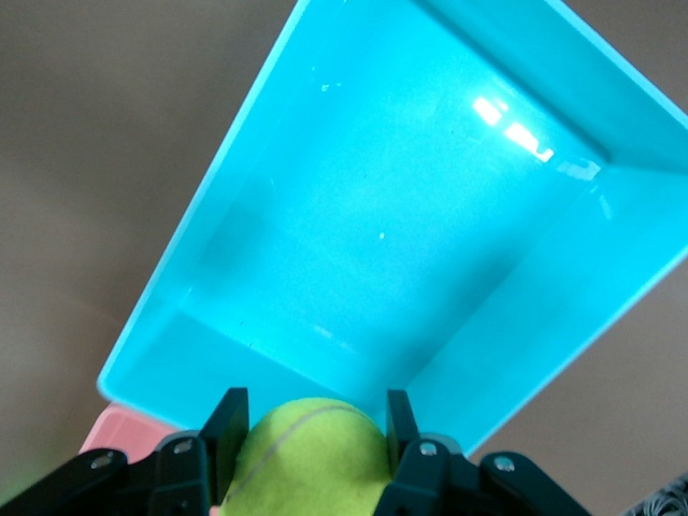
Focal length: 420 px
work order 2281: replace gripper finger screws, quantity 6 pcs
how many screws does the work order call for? 6 pcs
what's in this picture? a black gripper is holding a yellow-green tennis ball next to an empty bright blue plastic bin.
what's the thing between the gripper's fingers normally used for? it's normally hit back and forth with rackets in a game of tennis.
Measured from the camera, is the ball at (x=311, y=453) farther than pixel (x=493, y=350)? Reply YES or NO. NO
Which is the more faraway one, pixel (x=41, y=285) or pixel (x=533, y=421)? pixel (x=533, y=421)
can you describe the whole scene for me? a shiny blue rectangular container fills most of the view, sitting on a plain brownish-grey surface. at the bottom, two black gripper fingers hold a fuzzy yellow-green ball, and part of something pink peeks out beside them. a bit of something dark and patterned shows in the bottom right corner.
